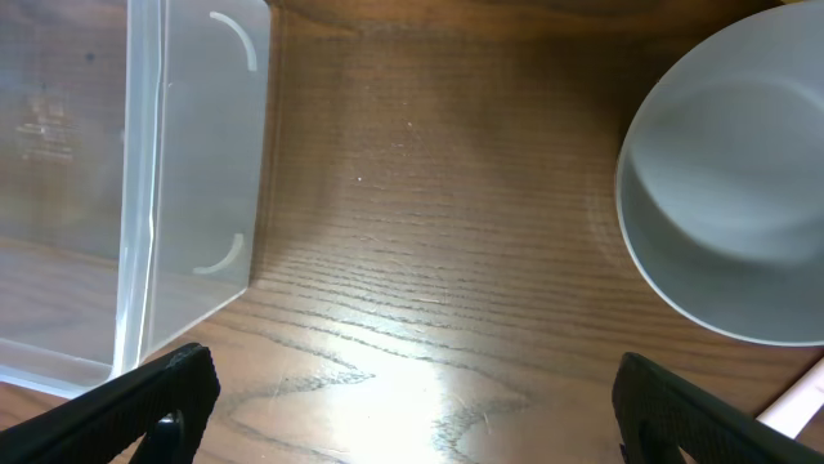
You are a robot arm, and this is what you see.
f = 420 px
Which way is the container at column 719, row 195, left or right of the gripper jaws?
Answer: Pretty sure it's right.
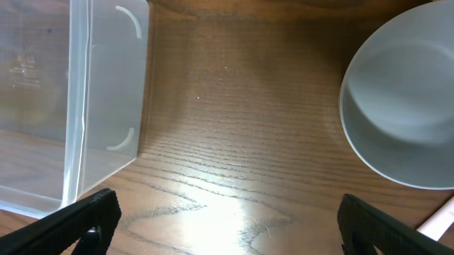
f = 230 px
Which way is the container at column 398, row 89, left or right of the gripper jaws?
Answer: Pretty sure it's right.
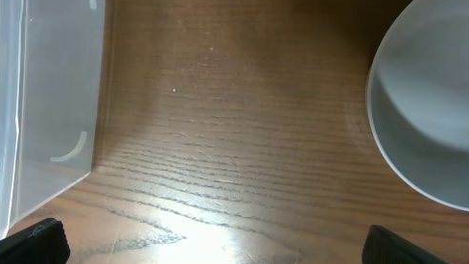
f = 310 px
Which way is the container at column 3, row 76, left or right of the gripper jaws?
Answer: Pretty sure it's left.
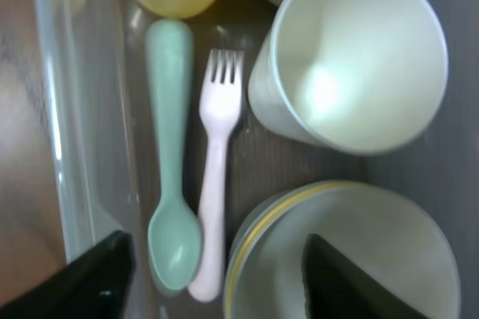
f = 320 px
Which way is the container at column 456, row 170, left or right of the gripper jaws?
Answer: Pretty sure it's right.
